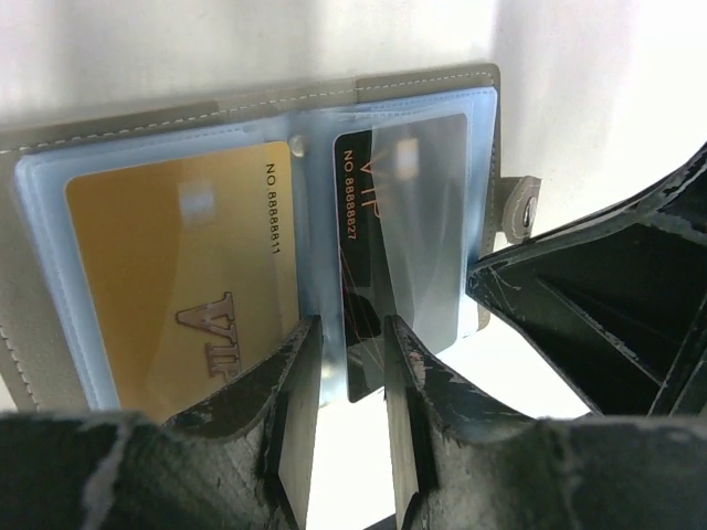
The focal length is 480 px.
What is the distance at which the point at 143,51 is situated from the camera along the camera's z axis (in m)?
0.11

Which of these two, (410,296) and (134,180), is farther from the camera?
(410,296)

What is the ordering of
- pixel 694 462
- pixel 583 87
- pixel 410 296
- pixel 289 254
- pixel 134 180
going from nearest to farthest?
1. pixel 694 462
2. pixel 134 180
3. pixel 289 254
4. pixel 410 296
5. pixel 583 87

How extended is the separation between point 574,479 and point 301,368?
0.08 m

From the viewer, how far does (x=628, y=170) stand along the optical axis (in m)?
0.23

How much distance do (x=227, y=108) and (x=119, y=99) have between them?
2.4 cm

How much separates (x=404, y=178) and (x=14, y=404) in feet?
0.39

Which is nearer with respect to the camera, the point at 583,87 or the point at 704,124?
the point at 583,87

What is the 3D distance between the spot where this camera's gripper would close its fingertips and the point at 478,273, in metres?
0.05

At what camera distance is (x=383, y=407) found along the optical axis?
0.18 metres

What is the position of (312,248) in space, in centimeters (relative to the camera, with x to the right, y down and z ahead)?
(-1.2, -0.4, 13.5)

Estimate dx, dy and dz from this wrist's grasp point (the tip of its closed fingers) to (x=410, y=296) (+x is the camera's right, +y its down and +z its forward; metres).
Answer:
(0.020, -0.008, 0.013)

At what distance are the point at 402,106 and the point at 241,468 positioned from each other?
0.11m

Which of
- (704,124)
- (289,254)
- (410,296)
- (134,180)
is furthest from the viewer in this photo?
(704,124)

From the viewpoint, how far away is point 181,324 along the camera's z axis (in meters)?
0.12

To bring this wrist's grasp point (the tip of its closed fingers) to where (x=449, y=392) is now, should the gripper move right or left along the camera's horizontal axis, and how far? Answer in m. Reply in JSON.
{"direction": "right", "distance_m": 0.018}

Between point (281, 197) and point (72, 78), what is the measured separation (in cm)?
5.2

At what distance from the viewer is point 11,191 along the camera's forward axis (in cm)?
9.9

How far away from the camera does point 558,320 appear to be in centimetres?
14.6

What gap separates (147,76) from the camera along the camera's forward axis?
0.354 feet

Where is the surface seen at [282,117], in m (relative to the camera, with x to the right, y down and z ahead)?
(-0.018, -0.038, 0.123)

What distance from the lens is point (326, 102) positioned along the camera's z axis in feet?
0.43

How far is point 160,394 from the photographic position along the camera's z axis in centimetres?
12.3

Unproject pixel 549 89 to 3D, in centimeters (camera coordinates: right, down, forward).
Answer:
(7.6, -6.8, 18.4)

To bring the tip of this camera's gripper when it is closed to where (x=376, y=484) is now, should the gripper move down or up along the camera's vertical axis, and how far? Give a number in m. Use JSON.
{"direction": "down", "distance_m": 0.070}

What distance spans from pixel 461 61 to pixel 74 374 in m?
0.14

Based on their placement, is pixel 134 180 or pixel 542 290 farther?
pixel 542 290
